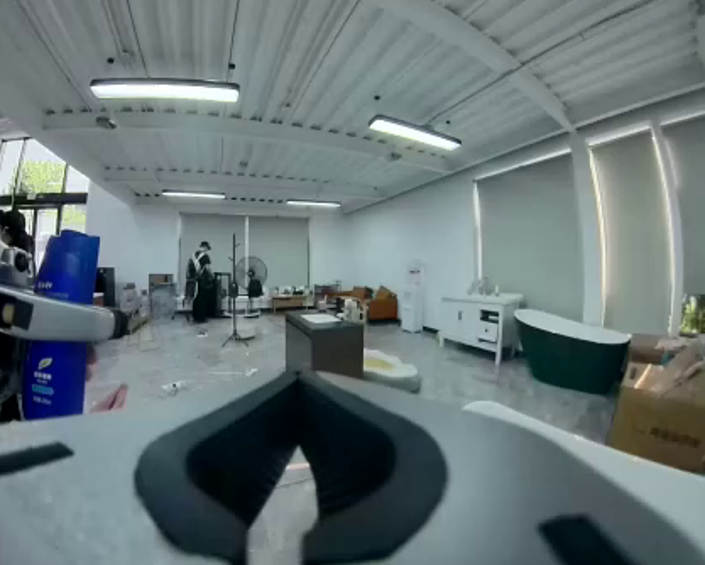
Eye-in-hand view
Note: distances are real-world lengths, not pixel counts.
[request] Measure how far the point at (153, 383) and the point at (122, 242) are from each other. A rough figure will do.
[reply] Straight line: 443 centimetres.
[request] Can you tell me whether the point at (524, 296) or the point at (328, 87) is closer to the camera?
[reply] Looks like the point at (328, 87).
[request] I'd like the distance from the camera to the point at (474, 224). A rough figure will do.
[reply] Close to 393 centimetres.
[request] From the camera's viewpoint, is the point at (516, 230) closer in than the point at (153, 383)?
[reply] No
